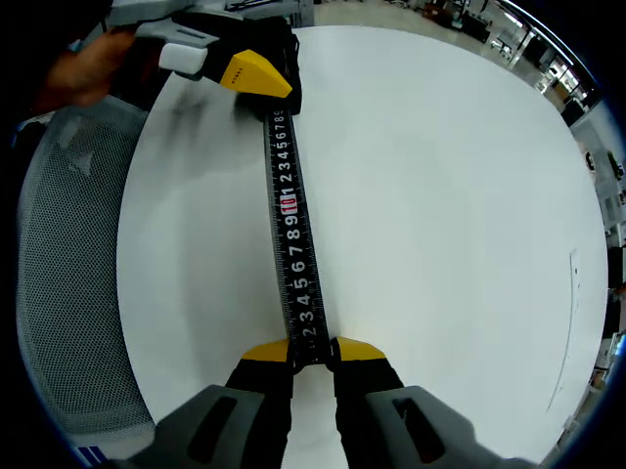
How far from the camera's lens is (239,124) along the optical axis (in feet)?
0.52

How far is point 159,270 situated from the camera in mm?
138

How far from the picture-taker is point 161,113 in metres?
0.18

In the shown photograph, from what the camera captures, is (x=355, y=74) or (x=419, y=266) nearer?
(x=419, y=266)

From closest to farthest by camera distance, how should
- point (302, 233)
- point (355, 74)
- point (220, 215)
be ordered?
point (302, 233)
point (220, 215)
point (355, 74)

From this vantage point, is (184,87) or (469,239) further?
(184,87)

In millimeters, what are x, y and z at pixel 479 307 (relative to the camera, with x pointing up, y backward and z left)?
(-53, -123, -133)

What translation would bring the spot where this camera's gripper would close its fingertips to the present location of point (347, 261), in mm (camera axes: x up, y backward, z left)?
(49, -9, -17)

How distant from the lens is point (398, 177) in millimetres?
144

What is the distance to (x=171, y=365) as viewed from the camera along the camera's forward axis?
4.83 inches

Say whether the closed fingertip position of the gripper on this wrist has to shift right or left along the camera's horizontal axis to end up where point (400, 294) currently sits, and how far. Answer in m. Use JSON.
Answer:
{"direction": "right", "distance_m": 0.053}

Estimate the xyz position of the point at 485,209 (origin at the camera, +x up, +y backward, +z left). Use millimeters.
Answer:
(29, -137, -151)

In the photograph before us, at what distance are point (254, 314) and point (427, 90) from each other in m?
0.28

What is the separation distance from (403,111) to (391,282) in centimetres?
15.8

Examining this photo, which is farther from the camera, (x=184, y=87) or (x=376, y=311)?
(x=184, y=87)

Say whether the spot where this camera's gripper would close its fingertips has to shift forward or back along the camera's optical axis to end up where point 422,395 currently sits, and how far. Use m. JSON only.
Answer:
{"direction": "back", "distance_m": 0.076}

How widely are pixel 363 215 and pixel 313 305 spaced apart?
6.9cm

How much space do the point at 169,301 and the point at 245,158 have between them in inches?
5.22

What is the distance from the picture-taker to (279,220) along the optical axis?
0.390 feet

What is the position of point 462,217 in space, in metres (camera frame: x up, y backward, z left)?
(0.020, -0.136, -0.119)

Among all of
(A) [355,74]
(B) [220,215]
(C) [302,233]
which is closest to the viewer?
(C) [302,233]

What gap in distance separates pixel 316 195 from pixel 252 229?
0.165ft

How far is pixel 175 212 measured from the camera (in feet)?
0.48

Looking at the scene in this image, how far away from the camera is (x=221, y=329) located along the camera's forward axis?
12.8cm

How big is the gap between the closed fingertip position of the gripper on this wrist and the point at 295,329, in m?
0.03

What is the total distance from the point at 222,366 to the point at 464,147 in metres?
0.29

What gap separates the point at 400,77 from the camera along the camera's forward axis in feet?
0.55
